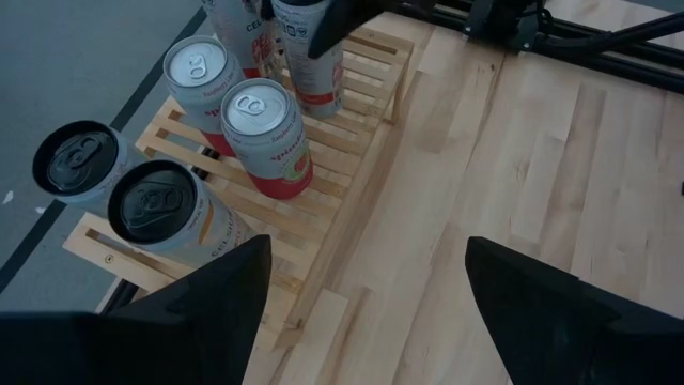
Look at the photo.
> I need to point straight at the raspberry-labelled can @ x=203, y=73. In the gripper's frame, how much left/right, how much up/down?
Left 127 millimetres; up 53 millimetres
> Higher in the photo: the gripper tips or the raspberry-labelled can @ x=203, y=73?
The raspberry-labelled can @ x=203, y=73
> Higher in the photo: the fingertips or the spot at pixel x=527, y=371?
The fingertips
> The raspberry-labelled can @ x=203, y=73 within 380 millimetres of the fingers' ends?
Yep
